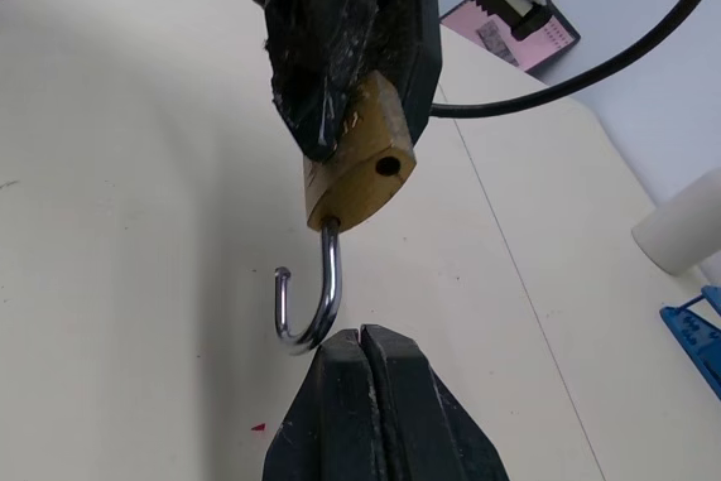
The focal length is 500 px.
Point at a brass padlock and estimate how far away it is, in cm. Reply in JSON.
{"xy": [359, 166], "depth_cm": 8.9}
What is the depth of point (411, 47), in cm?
10.6
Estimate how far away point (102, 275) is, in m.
0.209
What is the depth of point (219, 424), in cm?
19.8
